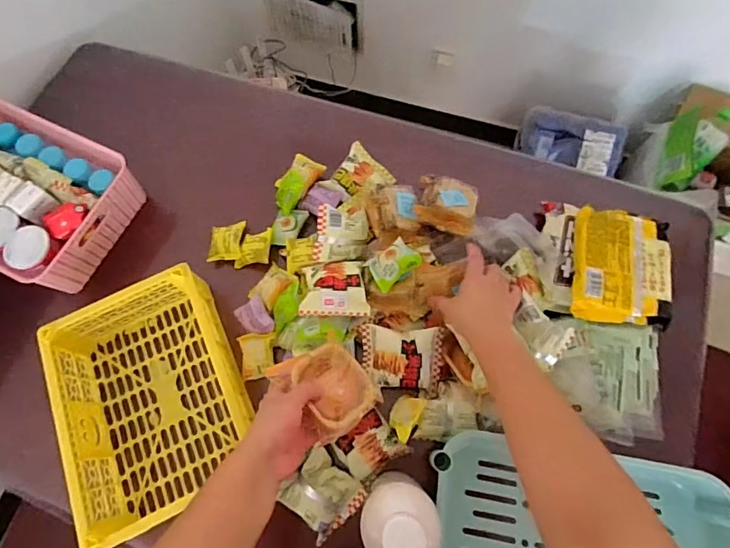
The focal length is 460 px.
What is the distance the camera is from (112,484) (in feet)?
2.104

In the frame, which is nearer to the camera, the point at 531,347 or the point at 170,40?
the point at 531,347

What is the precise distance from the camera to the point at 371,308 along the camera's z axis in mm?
676

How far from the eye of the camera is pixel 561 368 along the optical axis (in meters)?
0.672

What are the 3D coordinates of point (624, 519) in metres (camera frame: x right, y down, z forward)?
(0.189, 0.177, 0.369)

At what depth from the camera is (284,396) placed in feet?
1.694

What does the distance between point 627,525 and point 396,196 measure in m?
0.492

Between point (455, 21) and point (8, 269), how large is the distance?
1.204m

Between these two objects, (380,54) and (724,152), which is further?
(380,54)

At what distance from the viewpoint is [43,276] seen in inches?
25.53

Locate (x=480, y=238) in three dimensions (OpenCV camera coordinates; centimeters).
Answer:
(17.7, -5.8, 72.4)

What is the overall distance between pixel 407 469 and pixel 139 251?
65.0 centimetres

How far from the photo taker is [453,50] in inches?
51.71

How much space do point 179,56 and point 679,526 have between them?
1.468m

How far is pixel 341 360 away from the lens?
578 millimetres

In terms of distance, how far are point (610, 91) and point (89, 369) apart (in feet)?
4.504

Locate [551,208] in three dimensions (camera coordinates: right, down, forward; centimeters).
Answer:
(29.1, -10.6, 74.2)

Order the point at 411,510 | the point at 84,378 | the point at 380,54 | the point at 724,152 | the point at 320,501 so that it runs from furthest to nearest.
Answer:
1. the point at 380,54
2. the point at 724,152
3. the point at 84,378
4. the point at 320,501
5. the point at 411,510

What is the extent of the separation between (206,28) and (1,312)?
36.49 inches

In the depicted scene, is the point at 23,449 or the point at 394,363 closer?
the point at 394,363

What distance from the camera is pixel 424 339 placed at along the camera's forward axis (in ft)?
2.149

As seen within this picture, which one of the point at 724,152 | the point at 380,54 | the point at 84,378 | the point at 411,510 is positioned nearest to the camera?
the point at 411,510

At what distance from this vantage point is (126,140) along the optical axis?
2.980ft
